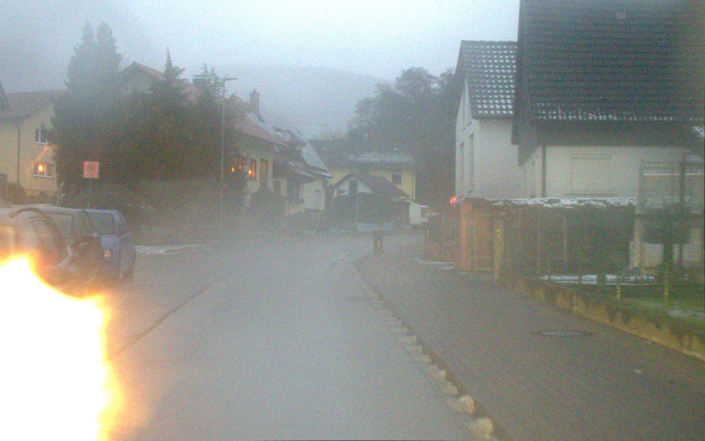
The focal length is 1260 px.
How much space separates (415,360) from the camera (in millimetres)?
12552

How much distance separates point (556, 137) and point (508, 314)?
2260 cm

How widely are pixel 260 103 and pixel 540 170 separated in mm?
27875

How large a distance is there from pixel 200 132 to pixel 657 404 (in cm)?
5588

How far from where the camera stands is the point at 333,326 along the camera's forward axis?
1571 cm

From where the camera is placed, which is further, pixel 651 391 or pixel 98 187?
pixel 98 187

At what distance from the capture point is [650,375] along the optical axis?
10319 millimetres

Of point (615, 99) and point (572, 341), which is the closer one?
point (572, 341)

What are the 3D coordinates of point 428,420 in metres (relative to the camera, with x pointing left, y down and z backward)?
(-0.55, 1.42, -8.81)

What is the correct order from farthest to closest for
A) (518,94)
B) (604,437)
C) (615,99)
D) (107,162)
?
(518,94)
(107,162)
(615,99)
(604,437)

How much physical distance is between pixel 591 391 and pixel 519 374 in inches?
39.5

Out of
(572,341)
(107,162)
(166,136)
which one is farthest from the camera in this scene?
(166,136)

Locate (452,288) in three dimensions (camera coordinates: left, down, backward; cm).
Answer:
(-174, 123, -2136)

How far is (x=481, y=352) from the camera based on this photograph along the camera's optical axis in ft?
38.8

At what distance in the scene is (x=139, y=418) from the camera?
8749 millimetres

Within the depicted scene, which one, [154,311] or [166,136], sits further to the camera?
[166,136]

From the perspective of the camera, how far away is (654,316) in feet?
43.1

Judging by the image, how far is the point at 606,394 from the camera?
928 cm

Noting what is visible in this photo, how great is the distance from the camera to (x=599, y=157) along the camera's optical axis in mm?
38100

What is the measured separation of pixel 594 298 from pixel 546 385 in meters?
6.17

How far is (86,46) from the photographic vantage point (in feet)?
190

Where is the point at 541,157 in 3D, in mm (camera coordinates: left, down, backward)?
(-6277, -1893, -41345)

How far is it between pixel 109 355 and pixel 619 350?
4.99m
